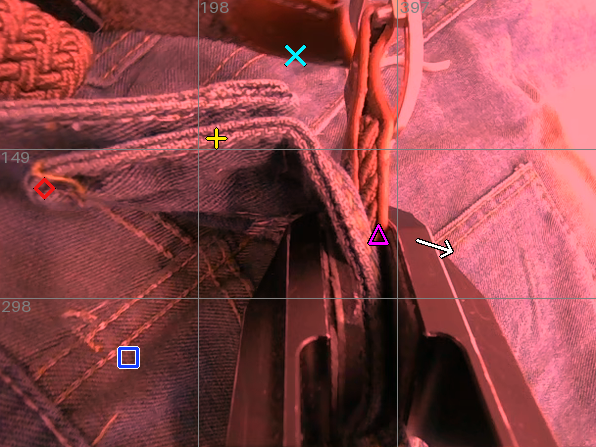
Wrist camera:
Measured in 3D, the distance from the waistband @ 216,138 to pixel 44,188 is 3.2 centimetres.
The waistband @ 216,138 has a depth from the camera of 6.7 centimetres.
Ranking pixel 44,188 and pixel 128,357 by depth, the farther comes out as pixel 128,357.
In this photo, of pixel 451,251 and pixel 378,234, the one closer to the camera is pixel 378,234.
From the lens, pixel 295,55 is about 8.5 centimetres away.
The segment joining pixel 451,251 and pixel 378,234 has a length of 6.8 centimetres.
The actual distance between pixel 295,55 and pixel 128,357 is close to 7.9 centimetres.
